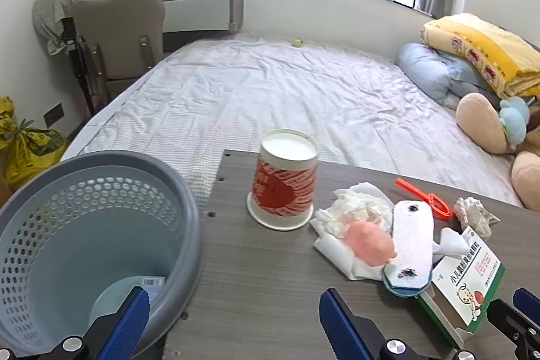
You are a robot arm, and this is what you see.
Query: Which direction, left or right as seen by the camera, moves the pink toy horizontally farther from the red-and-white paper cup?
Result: right
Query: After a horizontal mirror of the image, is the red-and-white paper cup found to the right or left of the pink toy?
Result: right
